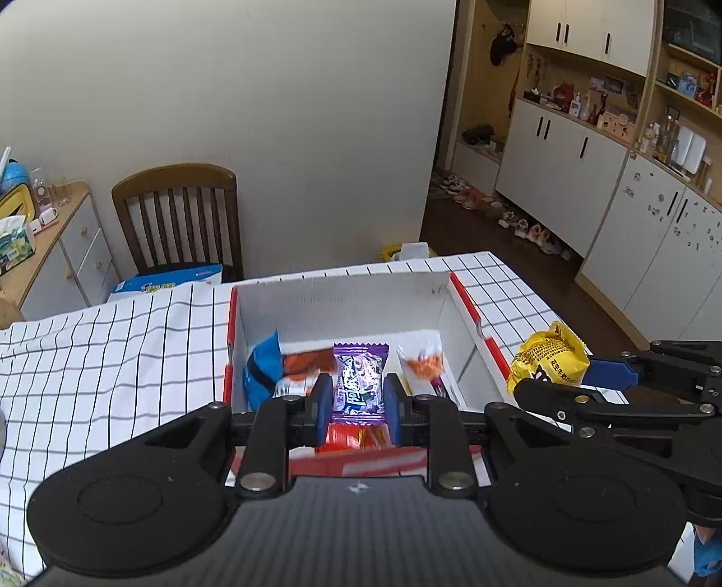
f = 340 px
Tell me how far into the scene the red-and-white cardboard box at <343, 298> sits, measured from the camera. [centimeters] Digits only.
41.8

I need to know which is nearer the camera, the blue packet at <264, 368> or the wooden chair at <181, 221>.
blue packet

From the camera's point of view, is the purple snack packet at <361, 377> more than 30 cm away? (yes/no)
no

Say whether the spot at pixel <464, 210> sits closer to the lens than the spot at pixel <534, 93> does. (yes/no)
no

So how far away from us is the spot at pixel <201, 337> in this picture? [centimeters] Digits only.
44.4

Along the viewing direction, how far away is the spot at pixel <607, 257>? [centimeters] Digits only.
161.6

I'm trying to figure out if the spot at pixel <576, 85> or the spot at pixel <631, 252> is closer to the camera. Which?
spot at pixel <631, 252>

